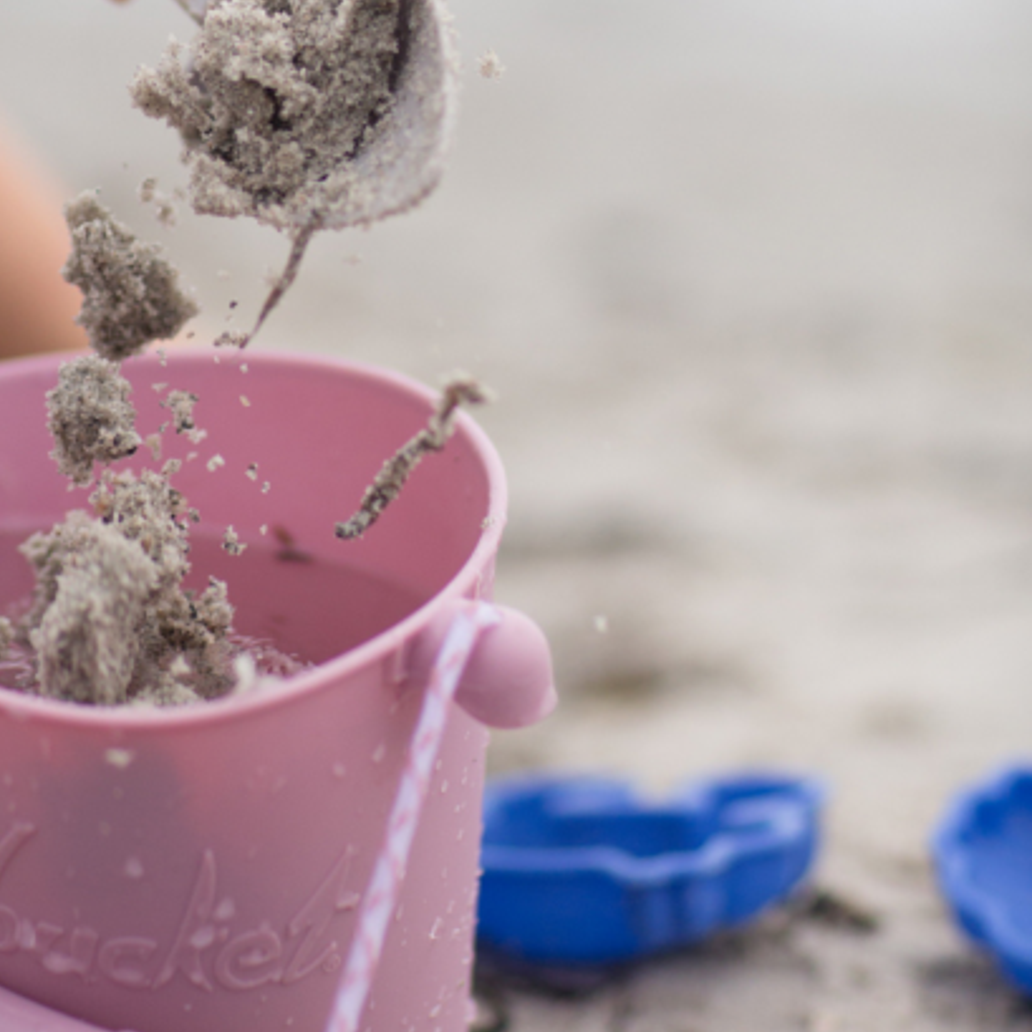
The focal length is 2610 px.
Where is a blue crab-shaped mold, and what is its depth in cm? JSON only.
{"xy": [637, 864], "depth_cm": 70.8}
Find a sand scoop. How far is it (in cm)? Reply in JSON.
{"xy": [410, 74], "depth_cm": 56.4}
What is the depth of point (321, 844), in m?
0.531
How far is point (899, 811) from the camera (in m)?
0.789
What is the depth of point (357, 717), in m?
0.524
